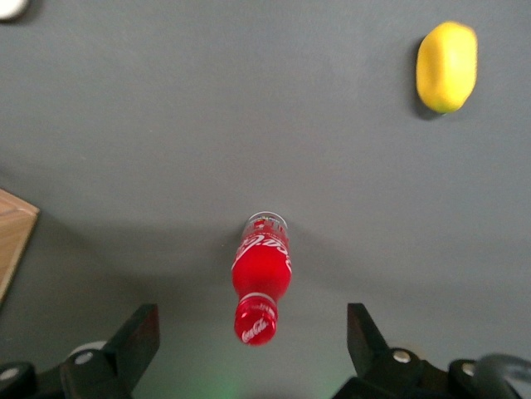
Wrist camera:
> Reply with right or left: which side of the yellow lemon at (x=446, y=60) is the bottle at (x=262, y=263) on in the image?
Options: right | left
left
> Which way does the bottle at (x=262, y=263) have to go in the picture to reach the yellow lemon at (x=446, y=60)? Up or down?
Options: up | down
up
